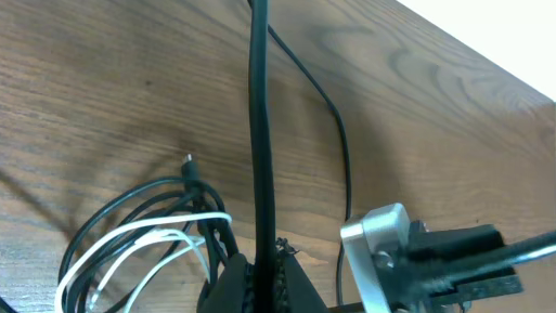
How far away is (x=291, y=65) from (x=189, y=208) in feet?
0.61

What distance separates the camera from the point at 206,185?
11.24 inches

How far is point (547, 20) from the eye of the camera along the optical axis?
50.3cm

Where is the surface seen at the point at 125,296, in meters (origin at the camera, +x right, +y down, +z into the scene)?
(-0.115, 0.105, 0.260)

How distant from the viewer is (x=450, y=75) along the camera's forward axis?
1.794ft

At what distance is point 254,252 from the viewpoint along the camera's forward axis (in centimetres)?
32.7

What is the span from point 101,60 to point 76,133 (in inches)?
2.35

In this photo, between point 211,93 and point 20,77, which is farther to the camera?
point 211,93

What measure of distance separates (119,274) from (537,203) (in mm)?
761

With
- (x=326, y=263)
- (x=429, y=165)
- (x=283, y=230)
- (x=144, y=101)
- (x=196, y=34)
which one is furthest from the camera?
(x=429, y=165)

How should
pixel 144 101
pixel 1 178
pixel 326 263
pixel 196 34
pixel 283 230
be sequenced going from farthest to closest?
1. pixel 326 263
2. pixel 283 230
3. pixel 196 34
4. pixel 144 101
5. pixel 1 178

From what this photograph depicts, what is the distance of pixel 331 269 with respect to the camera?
382 mm

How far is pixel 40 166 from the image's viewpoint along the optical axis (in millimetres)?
234

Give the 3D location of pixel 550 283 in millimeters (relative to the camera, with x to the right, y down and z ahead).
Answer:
(528, 247, 707)

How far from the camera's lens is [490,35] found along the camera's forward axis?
0.55m

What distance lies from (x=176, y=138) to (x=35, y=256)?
13.0 cm

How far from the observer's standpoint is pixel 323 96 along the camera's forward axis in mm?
390

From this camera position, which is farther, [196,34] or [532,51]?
[532,51]

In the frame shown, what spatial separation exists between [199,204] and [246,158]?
0.07 m

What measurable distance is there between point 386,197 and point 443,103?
194 millimetres

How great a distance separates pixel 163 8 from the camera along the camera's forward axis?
29.1 cm

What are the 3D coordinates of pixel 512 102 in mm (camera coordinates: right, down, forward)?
(435, -101, 668)

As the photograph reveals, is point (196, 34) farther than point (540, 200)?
No
